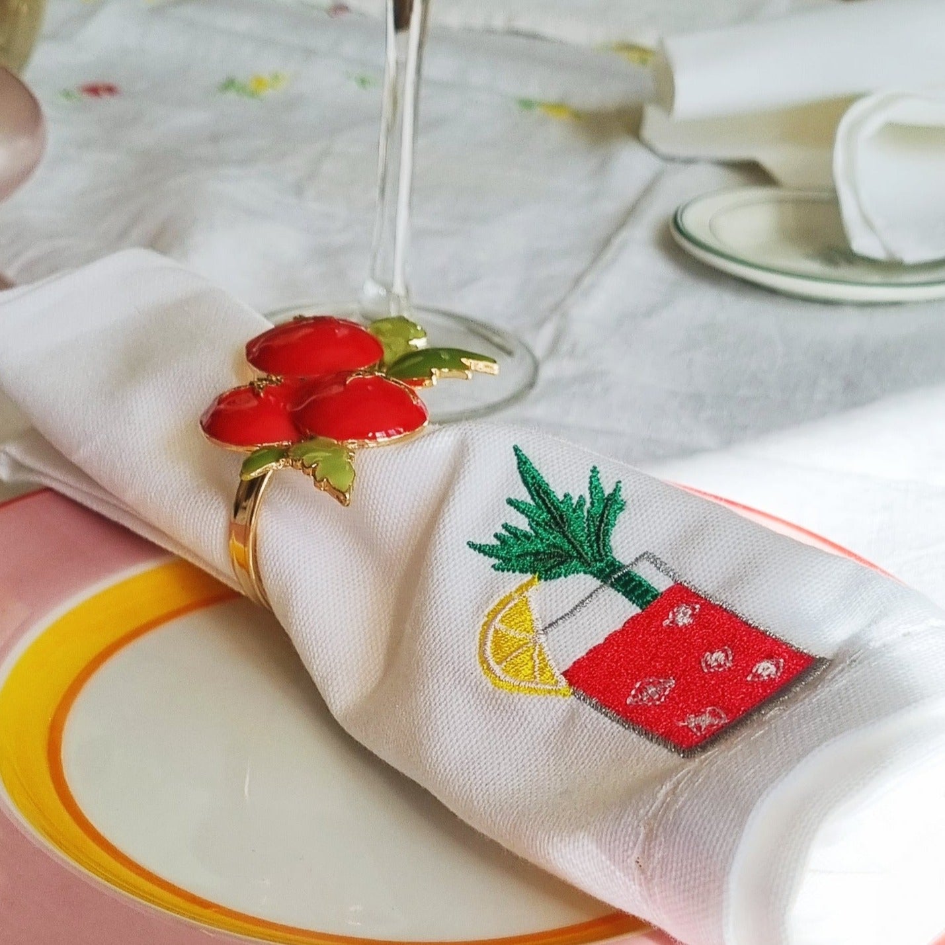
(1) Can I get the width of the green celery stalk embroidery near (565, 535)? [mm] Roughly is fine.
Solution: 24 millimetres
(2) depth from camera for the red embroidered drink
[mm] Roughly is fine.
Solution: 358 millimetres
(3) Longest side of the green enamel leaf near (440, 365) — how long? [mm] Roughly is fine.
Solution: 23 millimetres
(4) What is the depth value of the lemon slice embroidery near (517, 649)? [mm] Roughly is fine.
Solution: 362 millimetres
